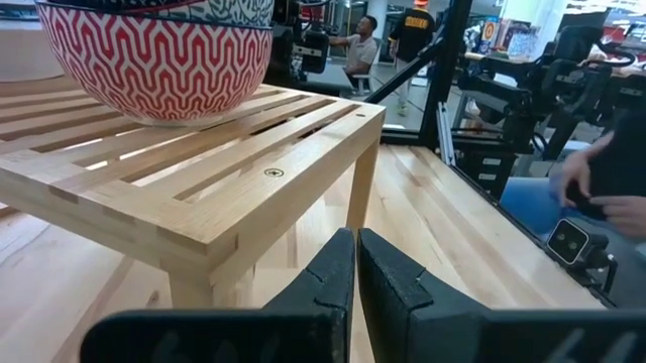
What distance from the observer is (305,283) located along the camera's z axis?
0.07 m

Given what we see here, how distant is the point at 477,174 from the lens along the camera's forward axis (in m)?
0.83

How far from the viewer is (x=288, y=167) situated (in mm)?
158

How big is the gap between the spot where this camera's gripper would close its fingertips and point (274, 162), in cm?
6.9

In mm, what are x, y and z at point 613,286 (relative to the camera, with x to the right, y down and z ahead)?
(309, 109, 348)

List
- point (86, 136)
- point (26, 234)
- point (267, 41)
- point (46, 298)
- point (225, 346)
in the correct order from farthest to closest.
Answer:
point (26, 234), point (46, 298), point (267, 41), point (86, 136), point (225, 346)

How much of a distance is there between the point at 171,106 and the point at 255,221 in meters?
0.10

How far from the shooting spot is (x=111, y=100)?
0.575 feet

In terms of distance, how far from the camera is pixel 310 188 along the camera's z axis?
0.17 m

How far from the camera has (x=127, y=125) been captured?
0.630ft

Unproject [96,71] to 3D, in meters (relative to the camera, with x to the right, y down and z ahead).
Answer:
(-0.115, -0.057, 0.162)

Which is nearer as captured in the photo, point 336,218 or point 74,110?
point 74,110

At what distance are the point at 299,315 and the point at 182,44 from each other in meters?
0.16

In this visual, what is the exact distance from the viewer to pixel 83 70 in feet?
0.54

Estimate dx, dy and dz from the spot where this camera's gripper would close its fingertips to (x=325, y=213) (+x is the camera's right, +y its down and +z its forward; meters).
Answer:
(-0.011, 0.019, 0.335)

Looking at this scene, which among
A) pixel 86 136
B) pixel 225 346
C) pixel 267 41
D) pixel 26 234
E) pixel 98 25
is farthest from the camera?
pixel 26 234

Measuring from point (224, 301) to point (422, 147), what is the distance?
74.8cm

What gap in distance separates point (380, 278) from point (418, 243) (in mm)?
359

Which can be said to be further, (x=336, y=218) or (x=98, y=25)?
(x=336, y=218)

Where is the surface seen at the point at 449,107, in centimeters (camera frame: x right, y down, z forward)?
(28.8, -18.1, 76.0)

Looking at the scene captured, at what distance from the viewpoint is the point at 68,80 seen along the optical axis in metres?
0.26

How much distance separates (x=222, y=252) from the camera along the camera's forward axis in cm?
10.8

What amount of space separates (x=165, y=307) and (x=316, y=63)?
0.42 metres

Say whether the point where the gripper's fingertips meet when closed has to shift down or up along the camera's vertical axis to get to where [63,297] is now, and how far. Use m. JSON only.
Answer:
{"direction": "down", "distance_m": 0.077}

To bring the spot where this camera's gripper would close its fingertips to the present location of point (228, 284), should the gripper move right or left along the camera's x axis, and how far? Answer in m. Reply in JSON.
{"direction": "left", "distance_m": 0.045}

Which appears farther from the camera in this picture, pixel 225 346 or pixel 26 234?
pixel 26 234
